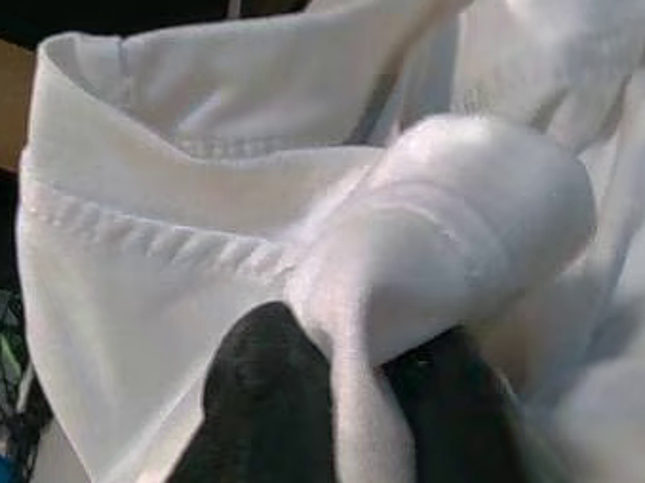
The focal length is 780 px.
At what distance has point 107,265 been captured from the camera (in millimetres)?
120

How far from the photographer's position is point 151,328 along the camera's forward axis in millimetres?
123

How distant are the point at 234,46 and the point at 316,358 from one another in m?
0.084

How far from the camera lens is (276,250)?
0.127 metres

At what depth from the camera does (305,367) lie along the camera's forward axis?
6.7cm

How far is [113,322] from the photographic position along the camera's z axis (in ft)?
0.399

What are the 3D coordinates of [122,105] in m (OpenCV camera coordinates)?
(-0.033, -0.022, 0.126)

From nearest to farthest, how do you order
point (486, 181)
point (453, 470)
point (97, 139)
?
point (453, 470) → point (486, 181) → point (97, 139)

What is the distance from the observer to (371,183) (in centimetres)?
8.9

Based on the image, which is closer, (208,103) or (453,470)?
(453,470)

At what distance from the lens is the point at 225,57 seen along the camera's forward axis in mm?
137

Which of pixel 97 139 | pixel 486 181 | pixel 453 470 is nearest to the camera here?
pixel 453 470

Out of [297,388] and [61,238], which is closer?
[297,388]

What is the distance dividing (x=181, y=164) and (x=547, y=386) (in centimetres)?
6.4

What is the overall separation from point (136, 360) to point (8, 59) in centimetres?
71.1

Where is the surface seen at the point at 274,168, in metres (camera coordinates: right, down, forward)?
(-0.008, -0.012, 0.128)

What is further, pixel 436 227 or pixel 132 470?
pixel 132 470

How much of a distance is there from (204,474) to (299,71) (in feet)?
0.326

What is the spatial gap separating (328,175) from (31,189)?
0.156ft

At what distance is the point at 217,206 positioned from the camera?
0.413 feet

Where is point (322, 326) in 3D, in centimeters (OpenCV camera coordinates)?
(0.0, 0.8, 7.0)

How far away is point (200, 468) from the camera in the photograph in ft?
0.204
